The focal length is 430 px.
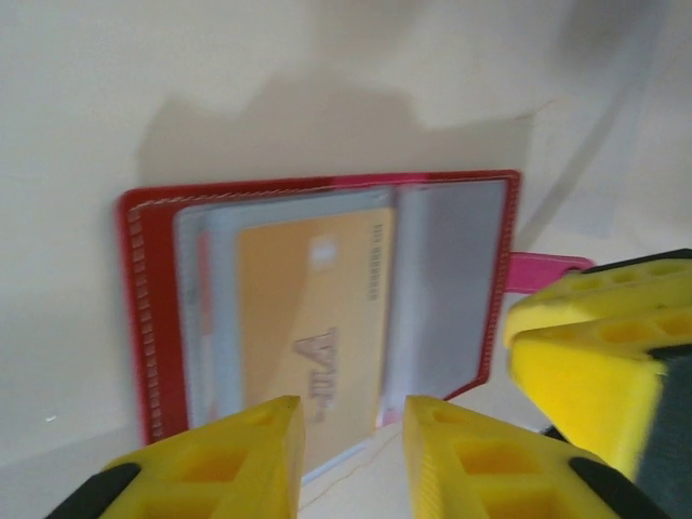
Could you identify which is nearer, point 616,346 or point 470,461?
point 470,461

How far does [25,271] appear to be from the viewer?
0.275 feet

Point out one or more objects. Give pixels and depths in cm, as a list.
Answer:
- smooth orange card (315,325): 12.3 cm
- red leather-look card holder (152,315): 9.8 cm

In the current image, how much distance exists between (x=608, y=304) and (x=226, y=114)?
126 millimetres

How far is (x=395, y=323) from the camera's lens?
0.503 feet

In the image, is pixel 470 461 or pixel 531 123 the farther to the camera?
pixel 531 123

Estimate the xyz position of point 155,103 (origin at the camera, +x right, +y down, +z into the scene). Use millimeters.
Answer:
(-41, -33, 91)

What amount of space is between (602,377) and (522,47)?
0.444ft

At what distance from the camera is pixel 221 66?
9.8 cm

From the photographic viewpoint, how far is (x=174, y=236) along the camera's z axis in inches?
3.76

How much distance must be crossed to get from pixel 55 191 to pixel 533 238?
0.690 feet

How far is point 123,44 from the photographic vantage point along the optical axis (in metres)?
0.08

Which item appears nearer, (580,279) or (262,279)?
(262,279)

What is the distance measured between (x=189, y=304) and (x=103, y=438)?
0.04m

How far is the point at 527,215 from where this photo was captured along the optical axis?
0.21 metres

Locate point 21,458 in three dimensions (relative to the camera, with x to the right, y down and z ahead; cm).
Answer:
(-7.2, 4.4, 9.3)

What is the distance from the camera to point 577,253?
27.0 centimetres

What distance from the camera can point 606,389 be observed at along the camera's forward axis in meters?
0.10
